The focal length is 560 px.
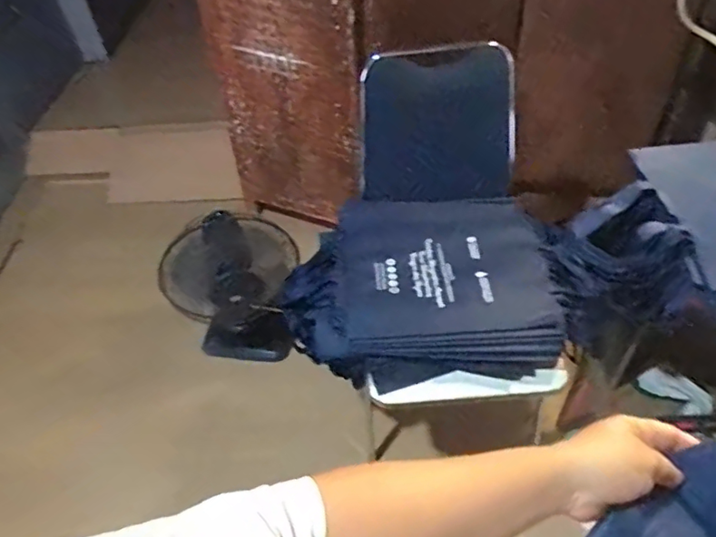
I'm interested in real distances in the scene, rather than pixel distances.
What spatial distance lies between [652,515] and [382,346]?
737 mm

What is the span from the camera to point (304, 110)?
1752 millimetres

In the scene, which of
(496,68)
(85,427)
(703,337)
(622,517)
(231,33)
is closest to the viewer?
(622,517)

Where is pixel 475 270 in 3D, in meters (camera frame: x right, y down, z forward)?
(0.241, 0.005, 1.156)

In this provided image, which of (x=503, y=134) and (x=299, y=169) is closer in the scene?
(x=503, y=134)

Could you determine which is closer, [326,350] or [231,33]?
[326,350]

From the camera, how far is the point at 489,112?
128.6cm

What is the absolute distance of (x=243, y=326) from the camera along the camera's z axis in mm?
1619

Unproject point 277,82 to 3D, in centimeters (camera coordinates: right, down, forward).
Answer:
(-24.1, -55.7, 167.7)

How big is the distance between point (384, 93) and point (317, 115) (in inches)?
22.60

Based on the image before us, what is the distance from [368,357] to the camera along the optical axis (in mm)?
1121

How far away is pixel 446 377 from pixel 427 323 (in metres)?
0.113

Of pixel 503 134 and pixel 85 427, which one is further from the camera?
pixel 85 427

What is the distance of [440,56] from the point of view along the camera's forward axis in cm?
119.3

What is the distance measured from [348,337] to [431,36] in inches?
39.66

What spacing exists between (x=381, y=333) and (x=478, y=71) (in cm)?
60.3

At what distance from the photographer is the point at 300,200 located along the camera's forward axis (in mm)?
2055

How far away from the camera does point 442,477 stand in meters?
0.389

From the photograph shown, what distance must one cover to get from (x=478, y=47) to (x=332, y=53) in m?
0.508

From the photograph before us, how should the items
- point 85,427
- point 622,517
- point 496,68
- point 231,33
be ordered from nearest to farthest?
point 622,517
point 496,68
point 231,33
point 85,427

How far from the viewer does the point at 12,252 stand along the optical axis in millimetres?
1936

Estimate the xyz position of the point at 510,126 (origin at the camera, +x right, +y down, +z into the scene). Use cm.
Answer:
(35.5, -33.1, 130.9)

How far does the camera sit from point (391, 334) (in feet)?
3.684
